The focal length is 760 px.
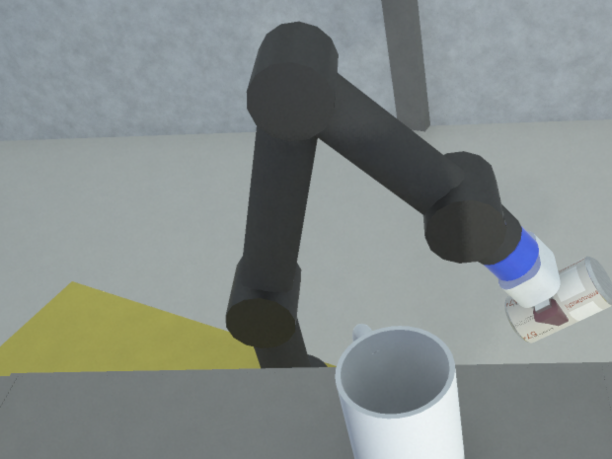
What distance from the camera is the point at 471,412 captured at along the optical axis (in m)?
0.502

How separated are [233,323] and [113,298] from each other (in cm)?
48.0

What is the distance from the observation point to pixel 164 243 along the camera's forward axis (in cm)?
283.3

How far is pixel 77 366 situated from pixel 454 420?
3.041 feet

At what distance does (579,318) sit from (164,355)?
0.637m

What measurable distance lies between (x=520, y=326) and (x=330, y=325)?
1.424 m

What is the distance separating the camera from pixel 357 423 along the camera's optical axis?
0.411 m

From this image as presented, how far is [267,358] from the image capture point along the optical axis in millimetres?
991

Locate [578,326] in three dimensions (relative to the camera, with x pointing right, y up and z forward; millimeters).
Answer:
(779, -276, 2133)

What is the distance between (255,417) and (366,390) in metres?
0.107

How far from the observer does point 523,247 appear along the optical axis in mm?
851

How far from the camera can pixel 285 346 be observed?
979 millimetres

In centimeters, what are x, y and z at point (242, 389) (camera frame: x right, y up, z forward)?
(-4.6, -11.7, 55.7)

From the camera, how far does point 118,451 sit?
0.534 meters

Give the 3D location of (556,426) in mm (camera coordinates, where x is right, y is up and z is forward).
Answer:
(160, -127, 480)

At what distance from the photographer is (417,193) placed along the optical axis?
2.622 feet

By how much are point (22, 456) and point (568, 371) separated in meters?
0.388

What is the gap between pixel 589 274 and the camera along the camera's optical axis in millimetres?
881
